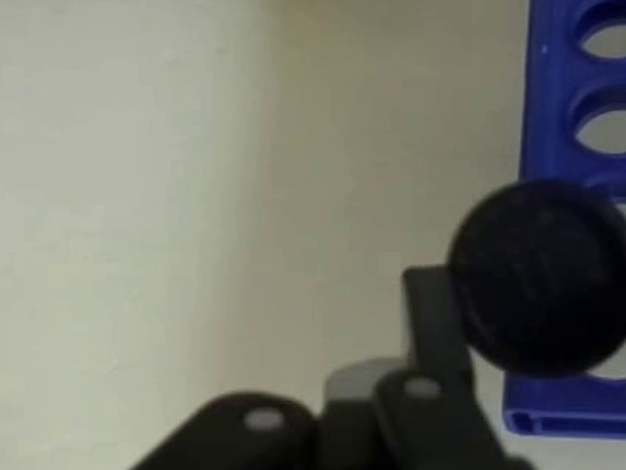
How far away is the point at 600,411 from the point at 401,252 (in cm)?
14.6

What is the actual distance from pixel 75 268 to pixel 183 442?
0.277 m

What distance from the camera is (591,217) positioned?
167 mm

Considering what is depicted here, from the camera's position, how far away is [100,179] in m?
0.405

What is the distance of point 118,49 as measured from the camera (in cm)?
43.7

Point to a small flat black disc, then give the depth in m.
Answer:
[544, 274], 0.167 m

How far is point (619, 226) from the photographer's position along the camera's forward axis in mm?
167

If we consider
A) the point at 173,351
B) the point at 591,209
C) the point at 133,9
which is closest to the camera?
the point at 591,209

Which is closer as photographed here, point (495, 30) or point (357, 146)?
point (357, 146)

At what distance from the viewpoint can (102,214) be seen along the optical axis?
396 millimetres

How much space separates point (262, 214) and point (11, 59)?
5.18 inches

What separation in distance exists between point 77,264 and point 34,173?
0.150ft

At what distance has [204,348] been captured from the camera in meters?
0.367

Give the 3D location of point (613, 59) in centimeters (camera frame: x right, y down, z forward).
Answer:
(8.2, -4.8, 29.0)

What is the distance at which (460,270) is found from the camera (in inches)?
6.59

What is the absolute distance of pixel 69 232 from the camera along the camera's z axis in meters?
0.394

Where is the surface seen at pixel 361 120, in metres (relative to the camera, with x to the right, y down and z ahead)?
(0.019, -0.044, 0.408)

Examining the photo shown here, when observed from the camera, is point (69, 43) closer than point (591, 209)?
No
